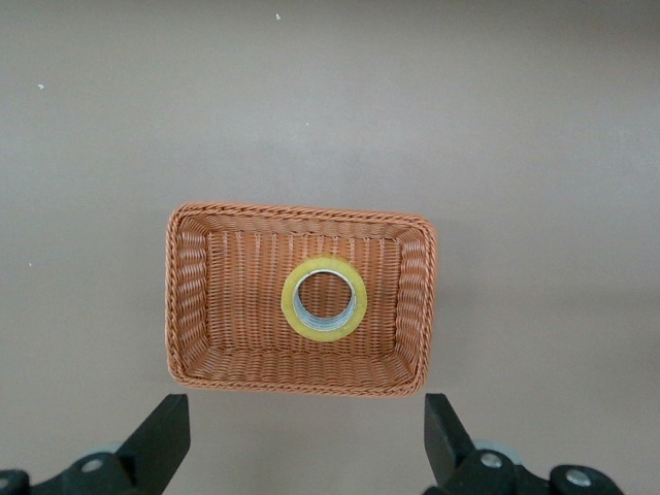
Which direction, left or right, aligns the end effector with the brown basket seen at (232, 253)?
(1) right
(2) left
(2) left
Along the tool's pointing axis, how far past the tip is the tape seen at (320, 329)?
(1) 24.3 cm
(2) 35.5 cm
(2) 35.5 cm
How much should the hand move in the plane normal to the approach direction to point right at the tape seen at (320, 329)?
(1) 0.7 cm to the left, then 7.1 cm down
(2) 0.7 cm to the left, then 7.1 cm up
(1) 0.7 cm to the left, then 7.1 cm down
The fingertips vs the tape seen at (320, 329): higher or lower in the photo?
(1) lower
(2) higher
(1) lower
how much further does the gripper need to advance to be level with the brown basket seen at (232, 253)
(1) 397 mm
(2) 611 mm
(1) 397 mm
